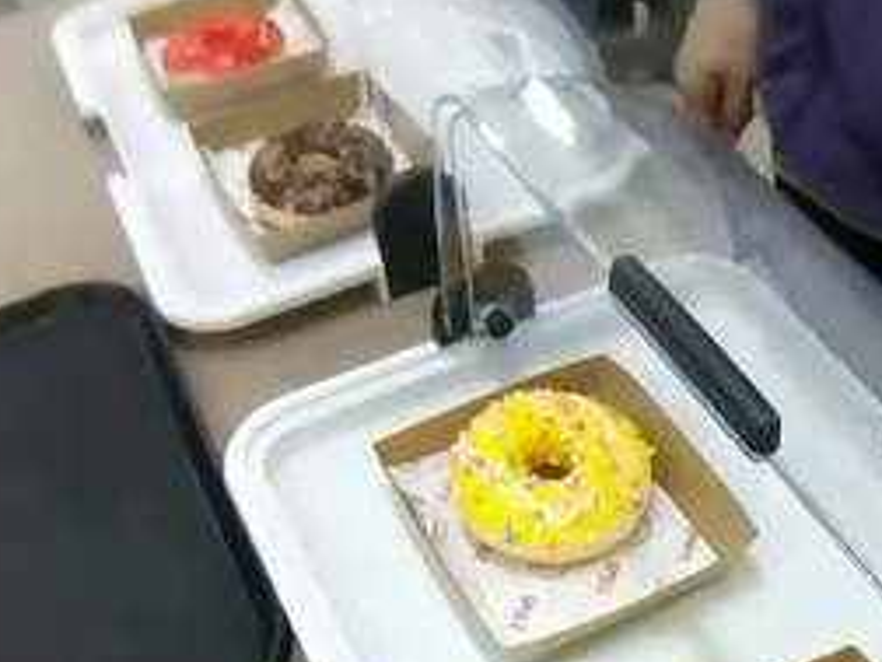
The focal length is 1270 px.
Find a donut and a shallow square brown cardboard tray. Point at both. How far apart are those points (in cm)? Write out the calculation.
Donut: pixel (551, 467), depth: about 60.1 cm
Shallow square brown cardboard tray: pixel (691, 481), depth: about 59.1 cm
Offset across the image: about 6.6 cm
Depth offset = 60.1 - 59.1 = 1.0 cm
Straight-line distance = sqrt(offset across the image^2 + depth offset^2) = sqrt(6.6^2 + 1.0^2) = 6.7 cm
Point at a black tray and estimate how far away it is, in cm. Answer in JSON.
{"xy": [12, 604], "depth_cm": 57.3}
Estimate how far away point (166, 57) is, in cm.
85.0
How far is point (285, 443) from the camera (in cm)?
61.9
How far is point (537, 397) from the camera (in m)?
0.61
